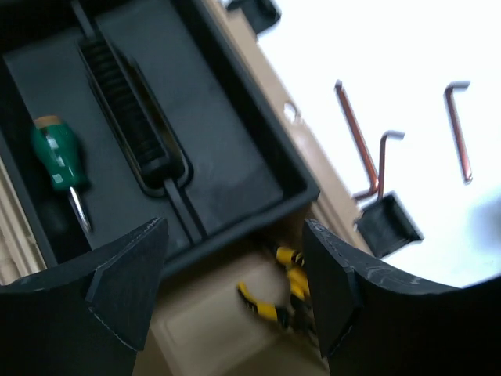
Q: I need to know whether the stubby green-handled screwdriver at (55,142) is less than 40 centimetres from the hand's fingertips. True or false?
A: true
